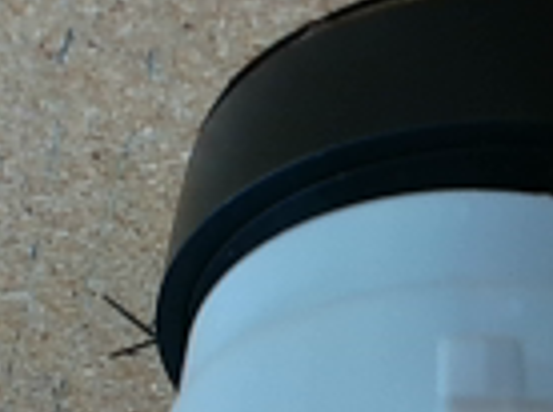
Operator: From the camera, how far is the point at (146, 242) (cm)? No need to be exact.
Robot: 23
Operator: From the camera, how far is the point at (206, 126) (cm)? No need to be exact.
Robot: 20
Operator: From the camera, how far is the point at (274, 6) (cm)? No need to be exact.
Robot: 19
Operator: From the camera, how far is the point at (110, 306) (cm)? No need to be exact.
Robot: 25
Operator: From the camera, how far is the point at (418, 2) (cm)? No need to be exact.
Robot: 18
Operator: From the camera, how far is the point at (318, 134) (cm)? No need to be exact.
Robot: 17
